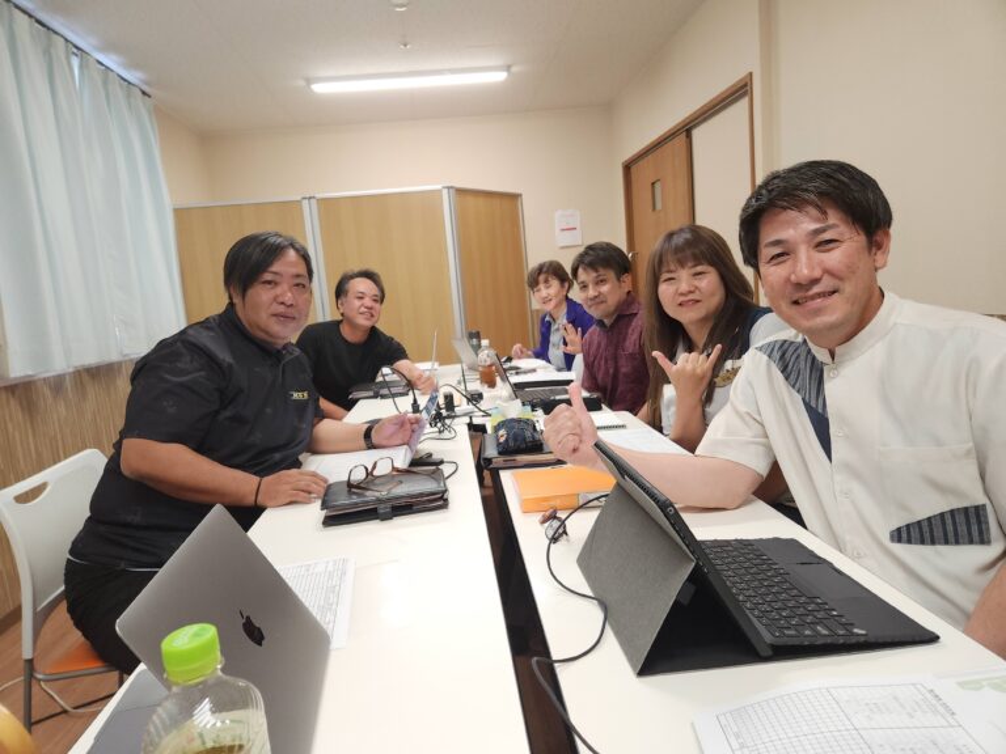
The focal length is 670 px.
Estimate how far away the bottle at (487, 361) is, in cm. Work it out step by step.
Edges: (484, 339), (490, 388)
Physical span ~ 21.8 cm
Apparent span = sqrt((490 - 484)**2 + (388 - 339)**2) = 49 px
Distance from the camera = focal length * physical span / apparent span = 670 * 21.8 / 49 = 298.1 cm
